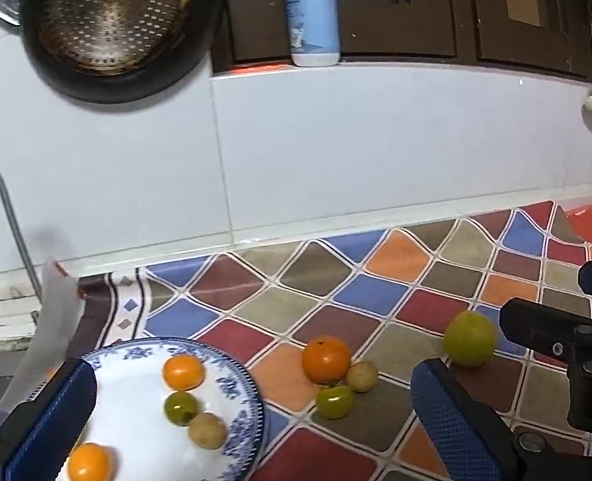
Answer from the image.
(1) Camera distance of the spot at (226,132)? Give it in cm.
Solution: 42.3 cm
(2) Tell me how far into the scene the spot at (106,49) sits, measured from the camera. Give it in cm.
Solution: 31.7 cm
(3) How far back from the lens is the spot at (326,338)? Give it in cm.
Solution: 31.6 cm
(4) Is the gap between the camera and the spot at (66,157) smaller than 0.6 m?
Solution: yep
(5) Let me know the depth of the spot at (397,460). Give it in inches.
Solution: 9.3 in
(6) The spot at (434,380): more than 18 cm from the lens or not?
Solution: nope
